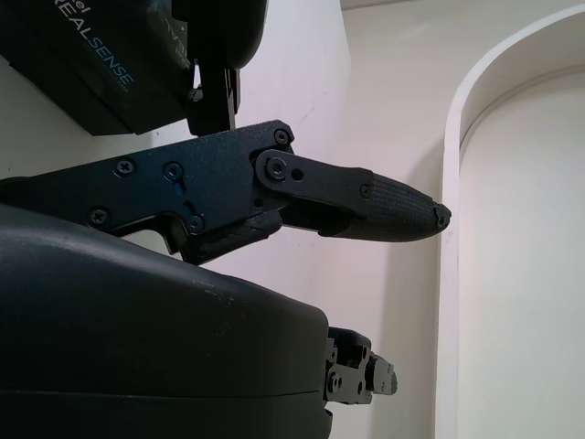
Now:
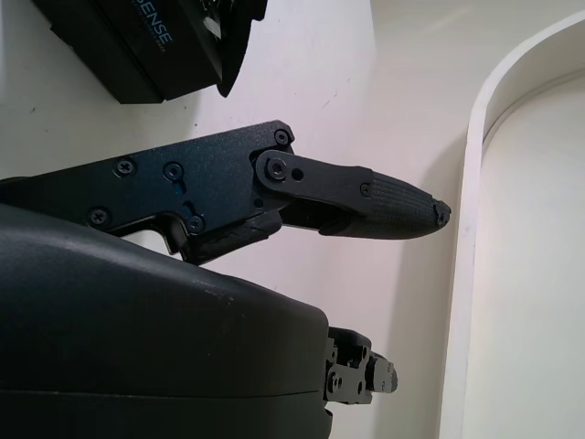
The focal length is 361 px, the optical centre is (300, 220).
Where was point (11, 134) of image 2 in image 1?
out of view
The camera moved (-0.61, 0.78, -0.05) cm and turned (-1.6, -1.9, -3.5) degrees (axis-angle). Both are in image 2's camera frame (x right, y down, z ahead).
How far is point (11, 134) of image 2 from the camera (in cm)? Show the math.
Match in image 1: out of view, so can't triangulate
Depth by eye ≈ 18.9 cm
